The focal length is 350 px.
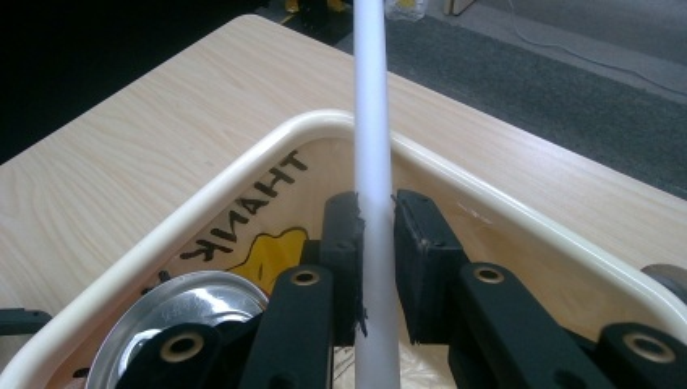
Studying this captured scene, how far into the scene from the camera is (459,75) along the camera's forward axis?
1.292 m

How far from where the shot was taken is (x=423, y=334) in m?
0.078

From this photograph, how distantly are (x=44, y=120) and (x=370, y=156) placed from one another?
3.253 feet

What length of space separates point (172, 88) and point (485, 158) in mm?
351

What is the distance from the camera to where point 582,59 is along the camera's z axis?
1287 mm

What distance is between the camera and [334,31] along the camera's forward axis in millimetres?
1462

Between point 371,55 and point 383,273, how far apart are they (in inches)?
3.09

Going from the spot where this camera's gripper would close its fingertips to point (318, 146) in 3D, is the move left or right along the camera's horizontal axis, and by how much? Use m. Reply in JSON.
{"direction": "left", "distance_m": 0.020}

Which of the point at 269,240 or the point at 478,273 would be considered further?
the point at 269,240

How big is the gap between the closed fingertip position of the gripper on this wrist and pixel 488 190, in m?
0.044

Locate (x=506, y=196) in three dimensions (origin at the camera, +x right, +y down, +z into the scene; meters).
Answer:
(0.056, 0.001, 0.121)

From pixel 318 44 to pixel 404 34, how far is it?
1.170m

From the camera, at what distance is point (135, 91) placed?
41.2 centimetres

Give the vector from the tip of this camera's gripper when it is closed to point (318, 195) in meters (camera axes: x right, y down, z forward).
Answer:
(-0.021, -0.006, 0.068)

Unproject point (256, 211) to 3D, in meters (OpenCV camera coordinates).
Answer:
(-0.038, 0.008, 0.155)

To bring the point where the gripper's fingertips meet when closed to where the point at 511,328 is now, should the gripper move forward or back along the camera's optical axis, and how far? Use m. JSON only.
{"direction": "back", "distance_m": 0.058}

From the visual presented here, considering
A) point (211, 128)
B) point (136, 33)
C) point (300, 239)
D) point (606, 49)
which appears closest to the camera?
point (300, 239)

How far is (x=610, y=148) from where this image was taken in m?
1.062

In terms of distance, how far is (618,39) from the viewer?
132.8 centimetres

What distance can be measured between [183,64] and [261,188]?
0.363 metres

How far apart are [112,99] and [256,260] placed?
0.361 meters

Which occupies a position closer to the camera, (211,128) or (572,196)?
(572,196)

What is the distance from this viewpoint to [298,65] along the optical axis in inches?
16.10

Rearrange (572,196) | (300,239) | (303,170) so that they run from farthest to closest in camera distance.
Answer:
(572,196) → (300,239) → (303,170)

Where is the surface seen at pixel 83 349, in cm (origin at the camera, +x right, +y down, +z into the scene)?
(-8.5, 5.1, 11.4)

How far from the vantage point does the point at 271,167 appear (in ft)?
0.482
